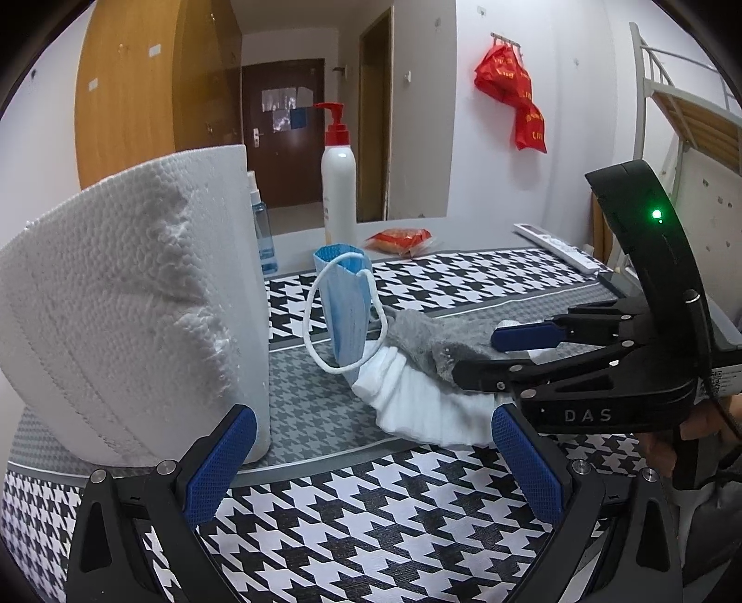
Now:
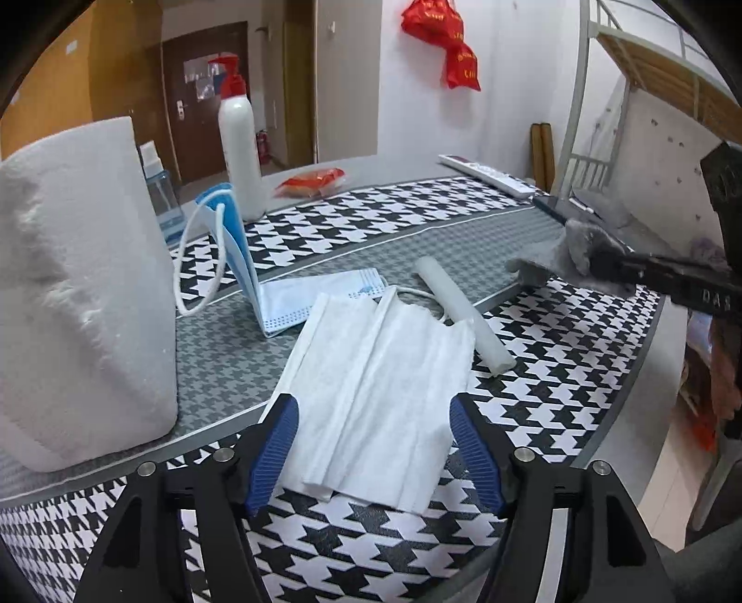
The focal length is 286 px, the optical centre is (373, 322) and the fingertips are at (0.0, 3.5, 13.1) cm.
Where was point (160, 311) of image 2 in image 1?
[260, 344]
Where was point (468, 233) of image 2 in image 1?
[542, 308]
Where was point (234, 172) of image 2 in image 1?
[333, 220]
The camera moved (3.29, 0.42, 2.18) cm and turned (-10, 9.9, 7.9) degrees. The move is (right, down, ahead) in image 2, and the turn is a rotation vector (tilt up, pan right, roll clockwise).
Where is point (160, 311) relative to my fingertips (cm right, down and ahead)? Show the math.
In image 1: (260, 344)
Lens distortion: too large to triangulate
Depth ≈ 15.3 cm
Right of the camera ≈ -14.3 cm
Down from the camera ≈ -0.7 cm
Offset = (right, down, depth) - fingertips = (-14.3, -0.7, 15.3) - (0.0, 3.5, 13.1) = (-14.3, -4.2, 2.2) cm
Is that point where the fingertips would close? no
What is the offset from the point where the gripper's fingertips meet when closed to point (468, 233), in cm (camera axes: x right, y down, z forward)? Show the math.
In image 1: (542, 308)
Lens distortion: too large to triangulate
Depth ≈ 27.7 cm
Right of the camera ≈ 10.0 cm
Down from the camera ≈ -9.4 cm
Offset = (right, down, depth) - fingertips = (10.0, -9.4, 27.7) - (0.0, 3.5, 13.1) = (10.0, -12.9, 14.6) cm
Is that point where the fingertips would close? no
